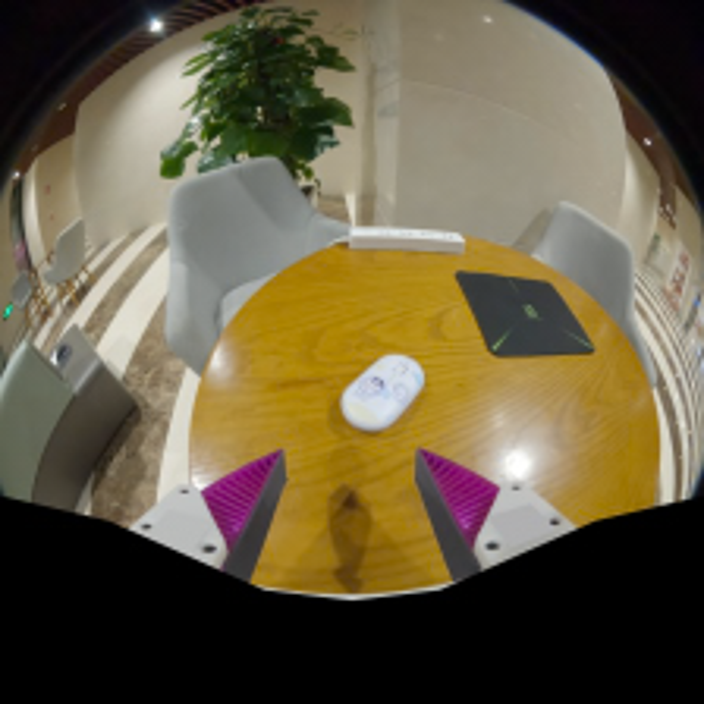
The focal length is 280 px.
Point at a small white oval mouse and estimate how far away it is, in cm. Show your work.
Pixel: (381, 391)
Edges: (365, 374), (400, 410)
Size in the image = sqrt((400 - 365)**2 + (410 - 374)**2) = 50 px
Actual size ~ 5.1 cm
Depth = focal length * actual size / size in the image = 280 * 5.1 / 50 = 28.6 cm
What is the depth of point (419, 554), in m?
0.18
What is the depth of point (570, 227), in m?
0.76
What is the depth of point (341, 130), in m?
2.44
